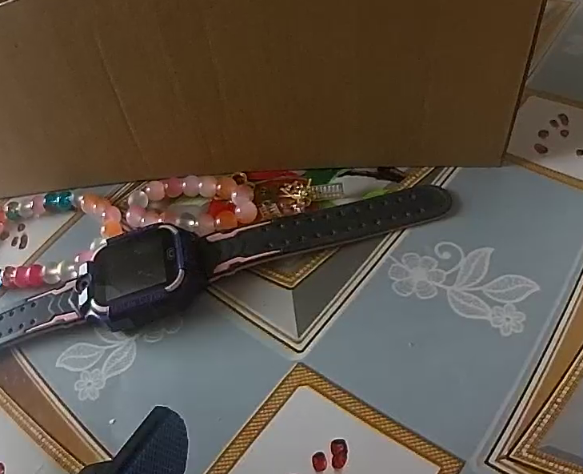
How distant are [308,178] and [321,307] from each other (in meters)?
0.070

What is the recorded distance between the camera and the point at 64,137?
0.726 ft

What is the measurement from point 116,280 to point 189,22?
0.102 metres

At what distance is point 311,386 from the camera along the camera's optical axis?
0.163 metres

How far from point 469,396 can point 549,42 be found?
0.253 m

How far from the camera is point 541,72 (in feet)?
0.855

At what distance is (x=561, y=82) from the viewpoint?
25.2 cm

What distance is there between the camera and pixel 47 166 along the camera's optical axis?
0.236 metres

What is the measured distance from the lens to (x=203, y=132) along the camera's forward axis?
0.217 m

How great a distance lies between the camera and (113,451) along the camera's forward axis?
15.5cm

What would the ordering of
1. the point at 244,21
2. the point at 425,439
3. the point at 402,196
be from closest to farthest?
the point at 425,439 < the point at 244,21 < the point at 402,196

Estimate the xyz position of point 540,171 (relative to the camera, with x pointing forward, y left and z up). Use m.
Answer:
(0.210, -0.116, 0.033)

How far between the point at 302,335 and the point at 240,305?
0.029 metres

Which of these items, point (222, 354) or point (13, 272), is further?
point (13, 272)

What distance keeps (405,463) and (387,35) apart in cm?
15.1

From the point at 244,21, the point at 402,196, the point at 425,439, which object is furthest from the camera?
the point at 402,196

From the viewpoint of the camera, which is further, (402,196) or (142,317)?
(402,196)

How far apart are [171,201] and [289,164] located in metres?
0.058

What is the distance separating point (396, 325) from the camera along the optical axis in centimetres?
17.3

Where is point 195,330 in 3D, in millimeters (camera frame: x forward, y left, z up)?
(184, 37, -35)

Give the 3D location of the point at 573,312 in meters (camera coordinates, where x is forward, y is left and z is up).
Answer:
(0.162, -0.106, -0.028)

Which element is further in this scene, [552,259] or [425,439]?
[552,259]

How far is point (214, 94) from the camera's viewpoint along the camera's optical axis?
201 mm
